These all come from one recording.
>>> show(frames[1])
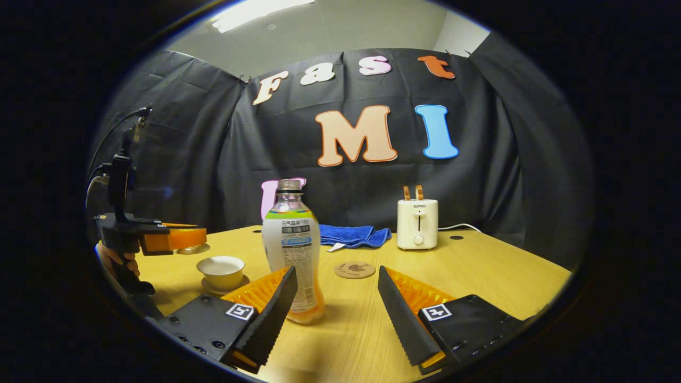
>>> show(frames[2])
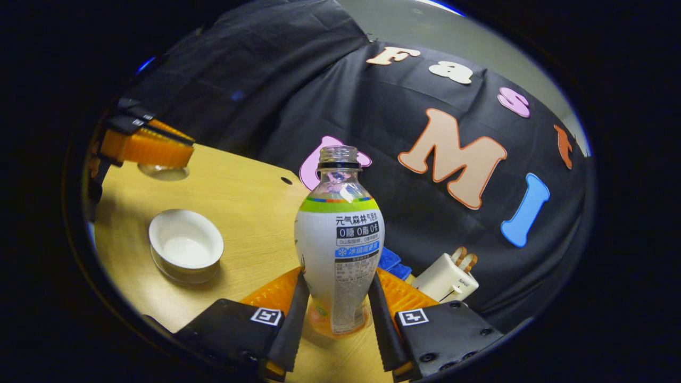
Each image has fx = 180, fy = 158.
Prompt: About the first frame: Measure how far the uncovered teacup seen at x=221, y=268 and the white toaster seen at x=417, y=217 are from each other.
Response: 51.9 centimetres.

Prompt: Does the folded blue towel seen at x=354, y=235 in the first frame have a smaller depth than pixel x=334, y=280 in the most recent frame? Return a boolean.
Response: False

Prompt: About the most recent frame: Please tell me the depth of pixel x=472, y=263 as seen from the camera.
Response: 32.5 centimetres.

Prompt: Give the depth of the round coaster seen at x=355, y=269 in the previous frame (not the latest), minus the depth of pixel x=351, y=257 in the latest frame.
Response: 27.1 centimetres.

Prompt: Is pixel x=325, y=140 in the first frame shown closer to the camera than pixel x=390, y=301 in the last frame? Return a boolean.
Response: False

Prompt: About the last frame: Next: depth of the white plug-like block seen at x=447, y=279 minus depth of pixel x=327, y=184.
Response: 20.3 centimetres.

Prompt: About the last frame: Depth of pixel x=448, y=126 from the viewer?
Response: 53.6 centimetres.

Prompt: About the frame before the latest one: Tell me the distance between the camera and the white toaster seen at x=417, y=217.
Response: 47.9 centimetres.

